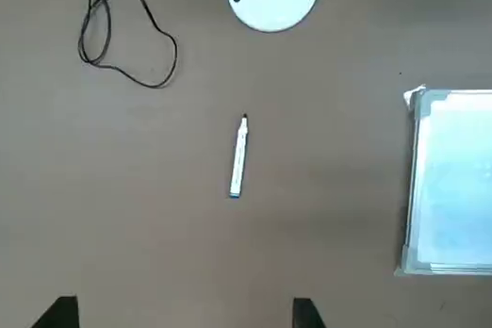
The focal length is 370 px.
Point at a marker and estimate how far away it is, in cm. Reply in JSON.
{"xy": [238, 155], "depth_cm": 59.7}
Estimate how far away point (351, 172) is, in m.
0.593
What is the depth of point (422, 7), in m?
0.550
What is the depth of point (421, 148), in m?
0.568
